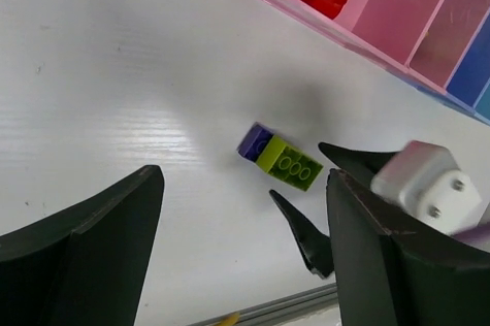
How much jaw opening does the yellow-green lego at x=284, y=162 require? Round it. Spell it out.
Three centimetres.

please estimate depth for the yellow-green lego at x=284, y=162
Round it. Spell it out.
Thirty-seven centimetres.

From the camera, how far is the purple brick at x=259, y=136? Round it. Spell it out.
Thirty-six centimetres.

